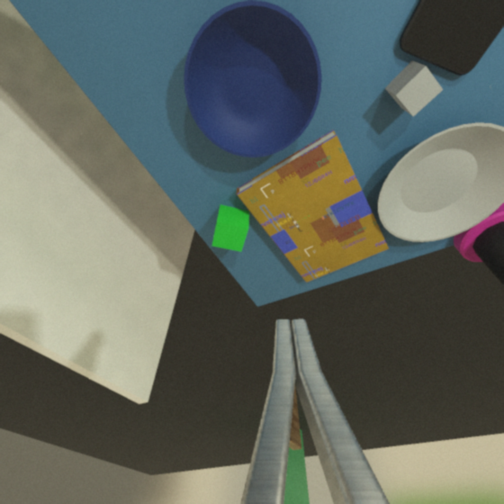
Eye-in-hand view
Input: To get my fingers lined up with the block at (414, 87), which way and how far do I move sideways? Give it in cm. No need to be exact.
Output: right 13
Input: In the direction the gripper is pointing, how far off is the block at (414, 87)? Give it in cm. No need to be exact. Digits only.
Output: 23
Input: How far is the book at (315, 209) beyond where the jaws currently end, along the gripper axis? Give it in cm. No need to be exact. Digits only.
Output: 26
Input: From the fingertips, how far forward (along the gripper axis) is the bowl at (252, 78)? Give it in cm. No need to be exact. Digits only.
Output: 26
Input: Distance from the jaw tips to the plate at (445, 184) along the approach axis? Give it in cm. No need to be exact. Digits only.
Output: 27
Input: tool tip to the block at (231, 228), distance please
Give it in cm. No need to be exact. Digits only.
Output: 26
